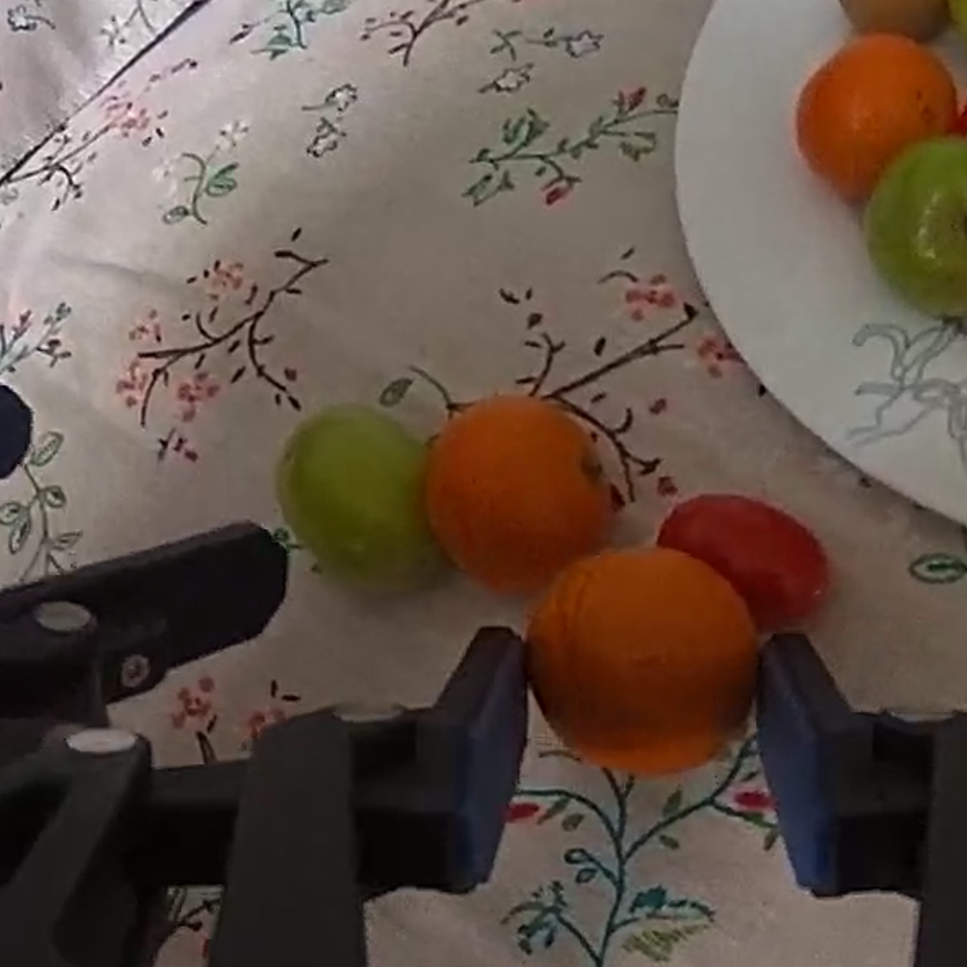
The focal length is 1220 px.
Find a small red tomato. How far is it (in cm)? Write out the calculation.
Location: (775, 561)
Edge pixels: (690, 499), (817, 607)
Apparent span = √((817 - 690)² + (607 - 499)²) = 167 px
Actual span ≈ 2.5 cm
Depth = focal length · actual span / apparent span = 1220 · 2.5 / 167 = 18.3 cm
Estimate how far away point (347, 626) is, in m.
0.21
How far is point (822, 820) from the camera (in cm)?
9.6
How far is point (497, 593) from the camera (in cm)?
20.6
